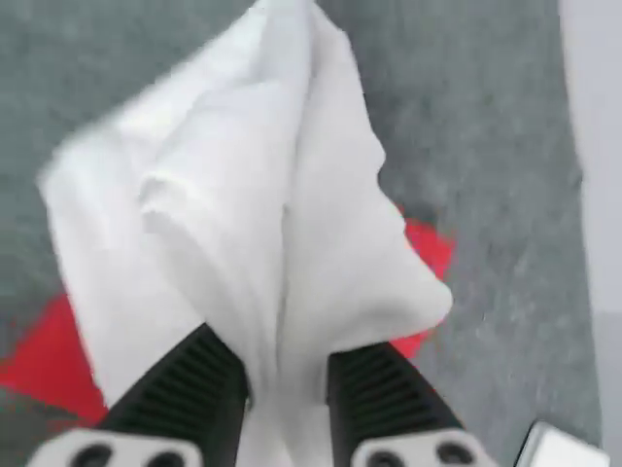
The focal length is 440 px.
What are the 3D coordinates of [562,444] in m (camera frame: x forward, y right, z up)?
(0.276, 0.160, -0.134)

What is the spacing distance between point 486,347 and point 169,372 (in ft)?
0.704

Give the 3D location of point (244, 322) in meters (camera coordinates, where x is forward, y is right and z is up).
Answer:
(0.114, -0.016, -0.024)

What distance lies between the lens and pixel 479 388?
10.10 inches

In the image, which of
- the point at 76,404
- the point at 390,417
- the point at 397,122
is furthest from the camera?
the point at 397,122

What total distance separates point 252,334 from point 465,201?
0.575 feet

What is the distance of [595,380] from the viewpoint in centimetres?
28.7

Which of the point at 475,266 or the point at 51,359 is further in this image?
the point at 475,266

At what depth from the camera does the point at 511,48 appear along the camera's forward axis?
10.04 inches

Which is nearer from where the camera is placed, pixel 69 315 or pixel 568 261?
pixel 69 315

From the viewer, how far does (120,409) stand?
3.24 inches

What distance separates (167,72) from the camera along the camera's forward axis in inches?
7.88

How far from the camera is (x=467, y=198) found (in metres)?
0.250

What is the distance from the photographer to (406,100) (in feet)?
0.776

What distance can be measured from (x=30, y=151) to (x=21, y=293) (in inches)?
2.32

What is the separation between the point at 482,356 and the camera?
0.841 feet

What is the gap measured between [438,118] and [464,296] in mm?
101

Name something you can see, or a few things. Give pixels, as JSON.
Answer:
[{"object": "white shirt", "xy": [244, 196]}]
